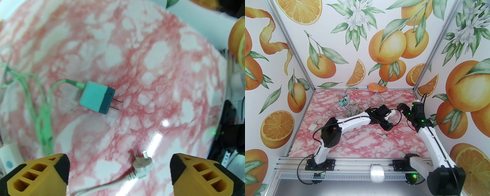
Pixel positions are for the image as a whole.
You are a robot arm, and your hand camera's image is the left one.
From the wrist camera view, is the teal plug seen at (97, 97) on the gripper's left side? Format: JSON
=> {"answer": true}
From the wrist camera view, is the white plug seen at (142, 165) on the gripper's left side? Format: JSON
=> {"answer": false}
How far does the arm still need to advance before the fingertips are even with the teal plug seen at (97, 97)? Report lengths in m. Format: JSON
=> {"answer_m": 0.108}
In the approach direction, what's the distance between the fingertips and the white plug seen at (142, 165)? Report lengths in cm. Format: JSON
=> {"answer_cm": 4.9}
